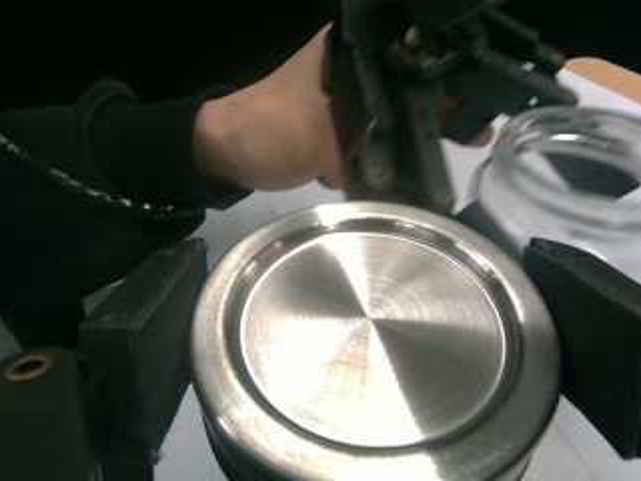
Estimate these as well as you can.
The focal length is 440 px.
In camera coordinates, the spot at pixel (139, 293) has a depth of 7.3cm.
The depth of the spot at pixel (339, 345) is 7.6cm.
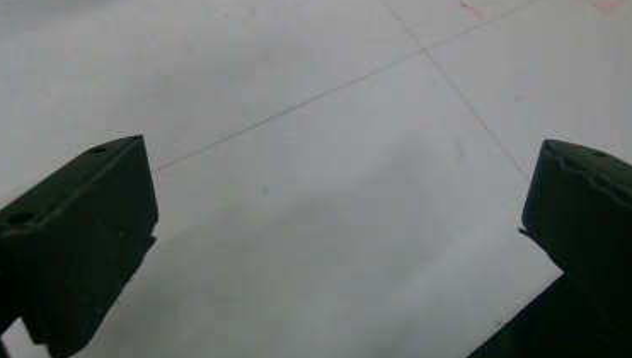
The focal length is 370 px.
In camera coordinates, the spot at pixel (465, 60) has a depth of 17.0cm.
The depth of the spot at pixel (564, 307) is 13.1cm.
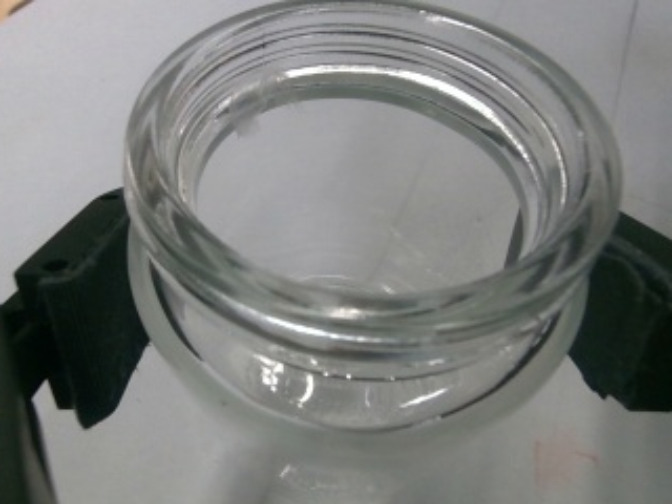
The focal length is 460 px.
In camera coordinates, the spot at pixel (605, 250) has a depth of 8.1cm.
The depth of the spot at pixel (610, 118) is 29.7cm.
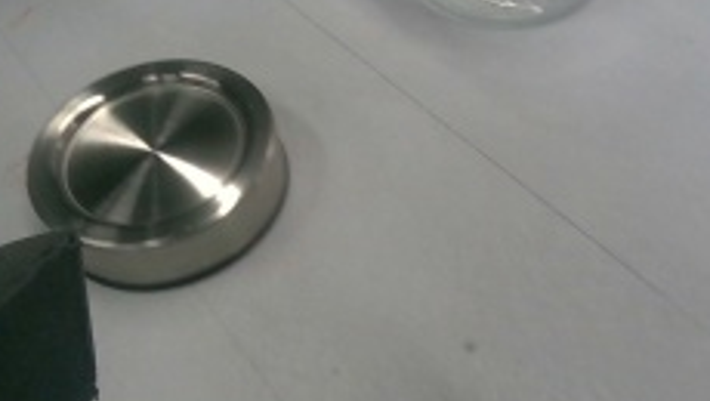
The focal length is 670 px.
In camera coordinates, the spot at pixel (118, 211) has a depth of 18.0cm.
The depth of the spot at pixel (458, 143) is 21.0cm.
